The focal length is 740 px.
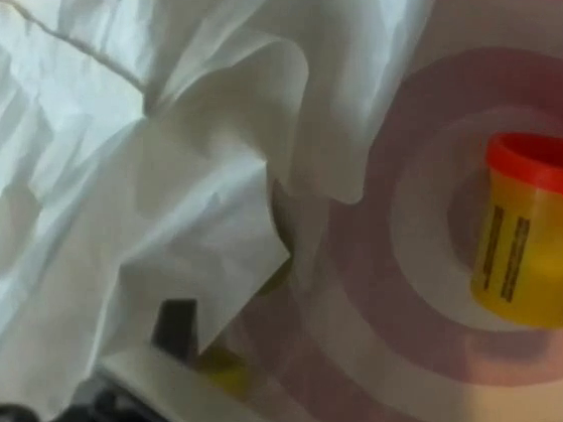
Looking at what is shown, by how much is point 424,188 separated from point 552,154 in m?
0.046

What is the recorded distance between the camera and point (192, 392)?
111mm

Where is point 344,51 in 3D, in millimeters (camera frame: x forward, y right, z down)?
(165, 14, -35)

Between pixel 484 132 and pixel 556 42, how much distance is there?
38 millimetres

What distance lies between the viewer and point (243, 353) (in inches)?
11.50

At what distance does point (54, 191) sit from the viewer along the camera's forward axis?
146 millimetres

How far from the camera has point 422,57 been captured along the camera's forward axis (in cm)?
26.1

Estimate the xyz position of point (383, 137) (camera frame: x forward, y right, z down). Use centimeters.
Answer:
(26.9, 3.7, -2.7)

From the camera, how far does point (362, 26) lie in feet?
0.530

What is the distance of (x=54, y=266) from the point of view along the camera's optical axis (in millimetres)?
150

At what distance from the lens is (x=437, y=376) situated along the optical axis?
289 millimetres

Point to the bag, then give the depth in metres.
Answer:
(64, 279), 0.152 metres

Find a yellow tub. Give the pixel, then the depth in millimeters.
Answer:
(533,253), 236 millimeters

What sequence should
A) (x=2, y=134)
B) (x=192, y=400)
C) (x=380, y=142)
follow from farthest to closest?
(x=380, y=142) → (x=2, y=134) → (x=192, y=400)

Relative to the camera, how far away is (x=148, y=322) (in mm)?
164

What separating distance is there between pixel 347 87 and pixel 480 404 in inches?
6.75

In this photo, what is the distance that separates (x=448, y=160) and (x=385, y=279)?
0.166ft

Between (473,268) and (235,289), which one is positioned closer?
(235,289)

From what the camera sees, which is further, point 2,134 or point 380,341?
point 380,341
